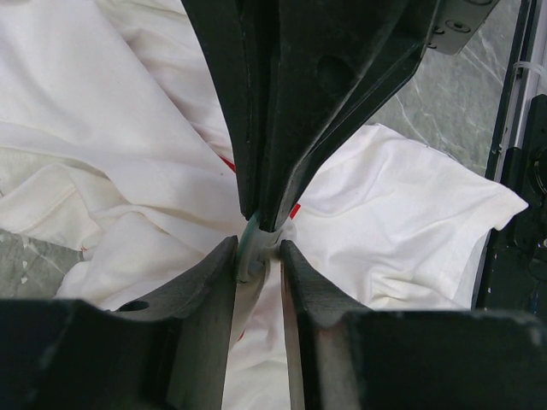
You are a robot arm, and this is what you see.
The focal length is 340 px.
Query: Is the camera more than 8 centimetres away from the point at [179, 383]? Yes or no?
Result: no
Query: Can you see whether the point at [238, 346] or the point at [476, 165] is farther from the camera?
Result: My answer is the point at [476, 165].
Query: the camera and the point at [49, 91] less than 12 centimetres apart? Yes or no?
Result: no
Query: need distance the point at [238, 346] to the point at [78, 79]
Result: That's roughly 22.5 centimetres.
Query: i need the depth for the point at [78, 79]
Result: The depth is 23.7 centimetres.
